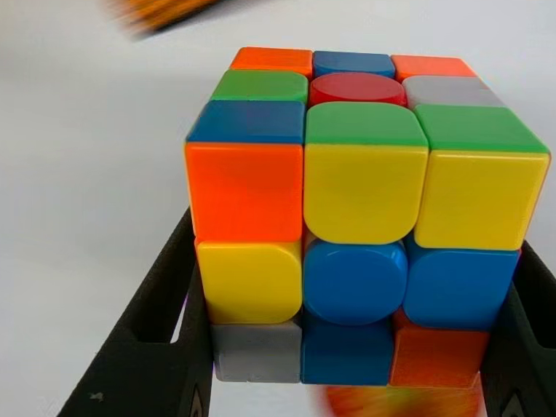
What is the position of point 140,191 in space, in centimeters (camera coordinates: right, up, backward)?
(-8.6, 1.0, -29.8)

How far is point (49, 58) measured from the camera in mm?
292

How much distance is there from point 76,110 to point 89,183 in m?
0.046

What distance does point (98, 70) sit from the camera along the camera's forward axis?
0.288 metres

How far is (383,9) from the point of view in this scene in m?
0.250

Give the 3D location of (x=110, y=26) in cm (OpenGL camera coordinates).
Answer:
(-9.8, 10.7, -28.2)

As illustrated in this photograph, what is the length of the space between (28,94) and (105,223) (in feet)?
0.304

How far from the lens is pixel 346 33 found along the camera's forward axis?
256 mm

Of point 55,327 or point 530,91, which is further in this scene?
point 55,327

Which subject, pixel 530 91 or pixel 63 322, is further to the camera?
pixel 63 322

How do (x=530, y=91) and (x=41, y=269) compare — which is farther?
(x=41, y=269)

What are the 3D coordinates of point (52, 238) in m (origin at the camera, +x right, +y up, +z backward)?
(-0.150, -0.020, -0.318)

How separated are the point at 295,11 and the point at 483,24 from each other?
0.100 meters

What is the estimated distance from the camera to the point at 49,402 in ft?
1.136

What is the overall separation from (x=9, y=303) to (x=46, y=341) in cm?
3.7

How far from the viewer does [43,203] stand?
31.3 cm

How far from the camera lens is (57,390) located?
343 mm

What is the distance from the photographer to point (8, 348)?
0.343 metres

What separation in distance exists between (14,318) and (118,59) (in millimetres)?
198

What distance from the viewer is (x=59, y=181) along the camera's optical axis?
30.8 cm

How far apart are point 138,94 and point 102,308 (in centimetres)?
14.5
